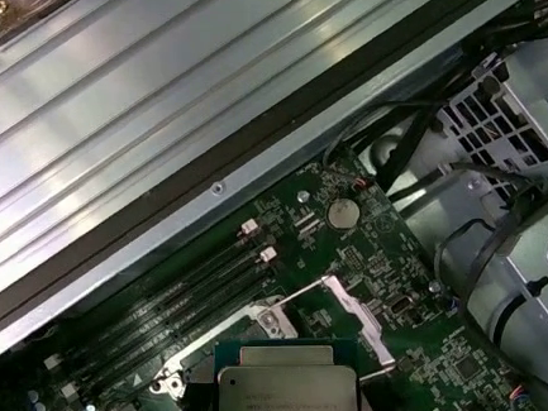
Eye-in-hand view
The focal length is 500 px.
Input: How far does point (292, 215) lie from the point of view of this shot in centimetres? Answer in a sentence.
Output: In this image, the depth of point (292, 215) is roughly 32.8 cm.
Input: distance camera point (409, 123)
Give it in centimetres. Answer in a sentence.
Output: The depth of point (409, 123) is 35.0 cm.
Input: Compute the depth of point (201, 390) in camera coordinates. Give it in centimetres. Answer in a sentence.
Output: The depth of point (201, 390) is 15.0 cm.
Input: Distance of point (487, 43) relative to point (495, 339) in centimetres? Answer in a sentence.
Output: The real-world distance between point (495, 339) and point (487, 43) is approximately 18.3 cm.
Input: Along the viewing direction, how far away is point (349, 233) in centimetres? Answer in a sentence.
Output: The range from the camera to point (349, 233) is 32.7 cm.
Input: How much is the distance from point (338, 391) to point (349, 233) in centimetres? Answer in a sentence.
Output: Between point (338, 391) and point (349, 233), the distance is 18.0 cm.
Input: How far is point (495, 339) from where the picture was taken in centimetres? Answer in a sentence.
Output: Looking through the camera, point (495, 339) is about 32.7 cm away.
